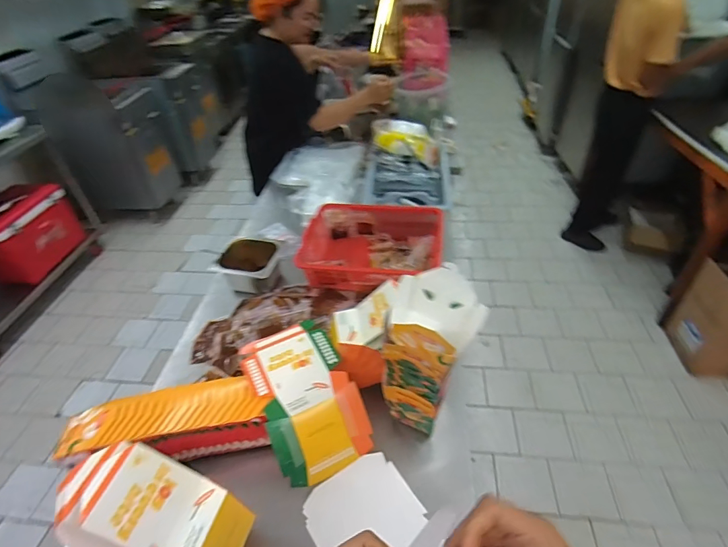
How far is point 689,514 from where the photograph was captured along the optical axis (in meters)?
1.424

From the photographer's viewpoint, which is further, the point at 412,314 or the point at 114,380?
the point at 114,380

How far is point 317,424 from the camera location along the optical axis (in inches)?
29.82

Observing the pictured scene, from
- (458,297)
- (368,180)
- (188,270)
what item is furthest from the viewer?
(188,270)

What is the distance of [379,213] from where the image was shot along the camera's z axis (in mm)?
1327

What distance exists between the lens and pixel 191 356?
3.358ft

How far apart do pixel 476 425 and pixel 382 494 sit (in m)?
1.125

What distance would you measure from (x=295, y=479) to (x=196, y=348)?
0.467 m

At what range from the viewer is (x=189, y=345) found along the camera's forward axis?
105.3 centimetres

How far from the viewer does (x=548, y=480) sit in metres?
1.552

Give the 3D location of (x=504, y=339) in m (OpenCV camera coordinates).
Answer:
(0.716, 0.336, 2.067)

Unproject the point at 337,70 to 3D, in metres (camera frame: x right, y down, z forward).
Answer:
(-0.145, -1.104, 2.215)

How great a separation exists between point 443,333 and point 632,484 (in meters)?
1.365

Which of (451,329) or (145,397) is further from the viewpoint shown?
(145,397)

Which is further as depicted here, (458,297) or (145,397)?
(145,397)

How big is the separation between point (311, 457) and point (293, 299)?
43.6cm

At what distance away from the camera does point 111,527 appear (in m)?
0.513

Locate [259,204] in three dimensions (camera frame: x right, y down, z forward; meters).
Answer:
(-0.435, -0.287, 1.692)

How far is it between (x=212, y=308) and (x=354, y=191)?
0.651 m

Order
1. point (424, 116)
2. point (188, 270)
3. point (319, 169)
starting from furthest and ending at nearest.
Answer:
point (188, 270)
point (424, 116)
point (319, 169)

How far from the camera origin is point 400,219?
4.325ft

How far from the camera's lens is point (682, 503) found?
145.2 centimetres

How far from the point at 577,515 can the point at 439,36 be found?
229.3cm
